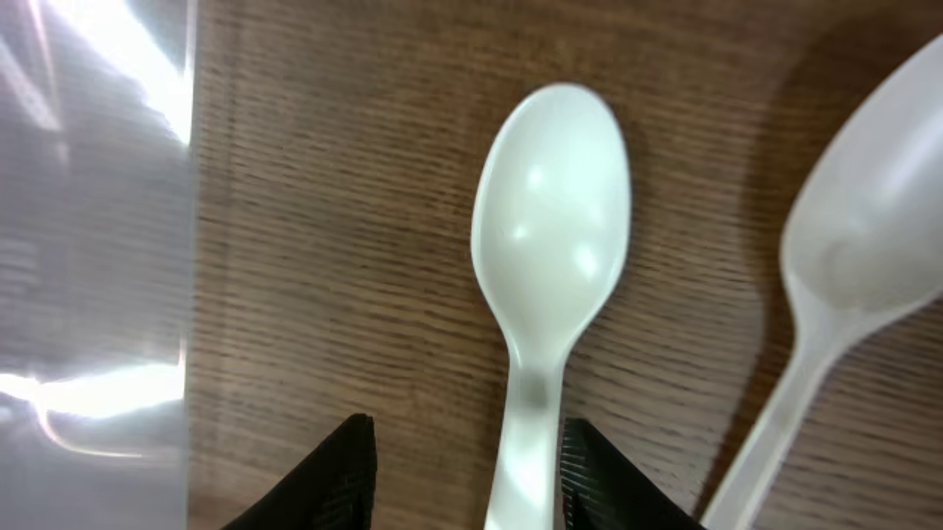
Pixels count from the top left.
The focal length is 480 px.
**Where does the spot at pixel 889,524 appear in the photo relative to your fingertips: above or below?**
below

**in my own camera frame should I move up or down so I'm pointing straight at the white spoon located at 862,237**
up

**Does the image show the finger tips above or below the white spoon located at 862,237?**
below

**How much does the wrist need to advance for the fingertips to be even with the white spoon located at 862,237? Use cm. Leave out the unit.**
1.5

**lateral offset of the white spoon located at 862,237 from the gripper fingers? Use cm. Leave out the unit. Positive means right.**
+7.8

